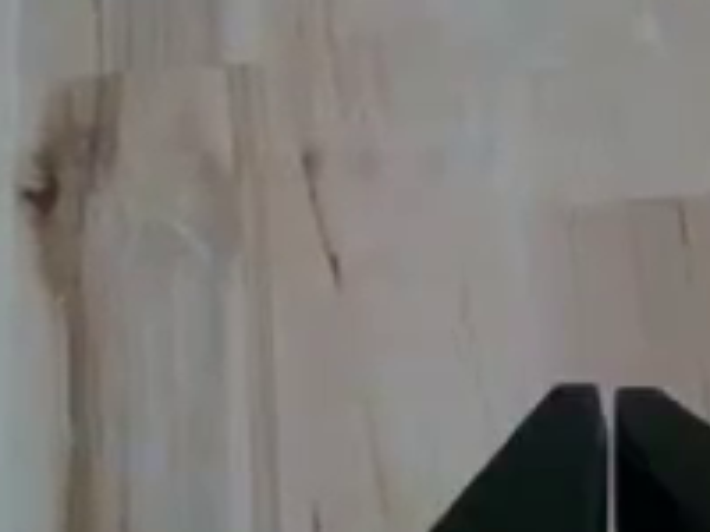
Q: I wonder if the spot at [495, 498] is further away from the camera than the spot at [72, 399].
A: no
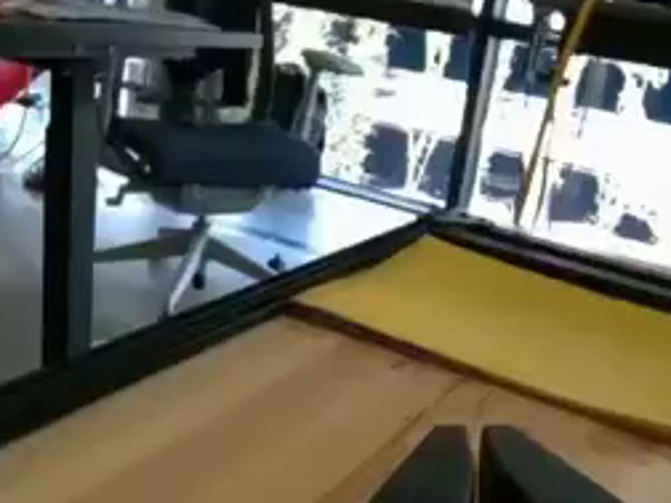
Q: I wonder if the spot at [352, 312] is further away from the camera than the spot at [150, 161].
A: no
